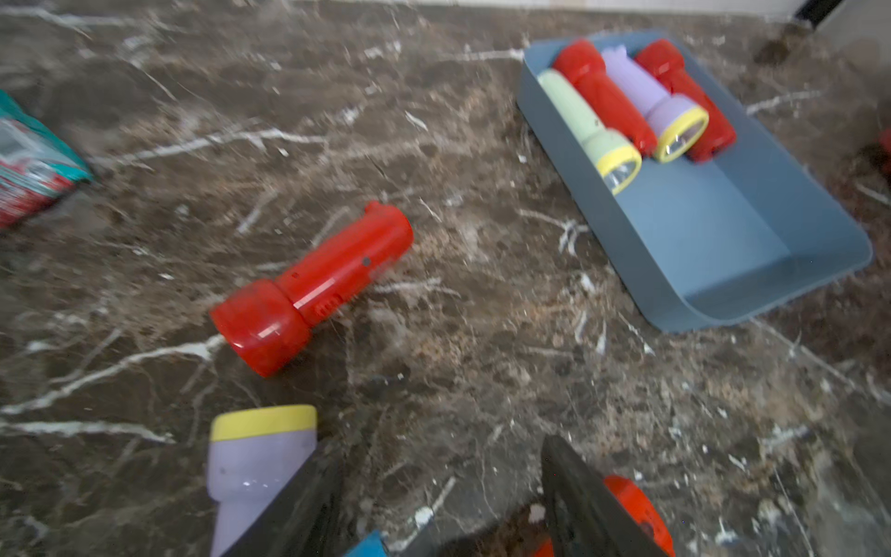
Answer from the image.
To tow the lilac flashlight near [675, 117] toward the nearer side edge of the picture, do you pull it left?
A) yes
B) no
B
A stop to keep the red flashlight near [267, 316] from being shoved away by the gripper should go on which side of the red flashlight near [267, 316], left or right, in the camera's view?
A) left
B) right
A
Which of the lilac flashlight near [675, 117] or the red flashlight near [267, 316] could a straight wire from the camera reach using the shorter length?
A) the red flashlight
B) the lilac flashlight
A
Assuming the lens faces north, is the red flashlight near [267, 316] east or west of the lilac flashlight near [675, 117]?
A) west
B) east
A
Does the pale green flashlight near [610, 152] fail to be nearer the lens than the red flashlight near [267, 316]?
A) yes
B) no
A
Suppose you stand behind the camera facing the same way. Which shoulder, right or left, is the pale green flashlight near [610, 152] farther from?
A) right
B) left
B
